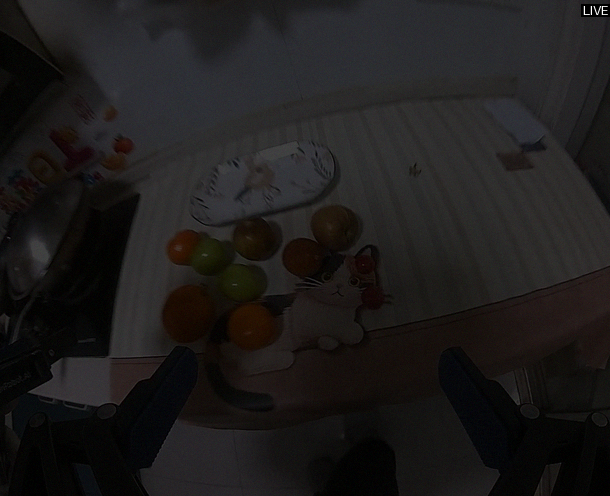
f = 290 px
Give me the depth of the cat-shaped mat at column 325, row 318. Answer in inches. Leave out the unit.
15.0

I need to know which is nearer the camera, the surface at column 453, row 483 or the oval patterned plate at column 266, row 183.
oval patterned plate at column 266, row 183

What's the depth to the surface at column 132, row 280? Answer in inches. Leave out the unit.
19.9

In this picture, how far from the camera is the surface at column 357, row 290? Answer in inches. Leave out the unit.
15.3

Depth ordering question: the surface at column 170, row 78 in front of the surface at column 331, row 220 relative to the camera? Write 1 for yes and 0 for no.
0

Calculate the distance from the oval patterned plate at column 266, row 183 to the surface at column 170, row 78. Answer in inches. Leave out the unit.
12.5

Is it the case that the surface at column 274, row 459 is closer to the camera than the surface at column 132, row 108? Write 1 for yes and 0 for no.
0

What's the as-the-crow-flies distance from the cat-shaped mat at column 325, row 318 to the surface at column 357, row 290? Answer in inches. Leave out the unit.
2.3

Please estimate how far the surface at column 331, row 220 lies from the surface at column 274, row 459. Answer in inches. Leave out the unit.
40.3

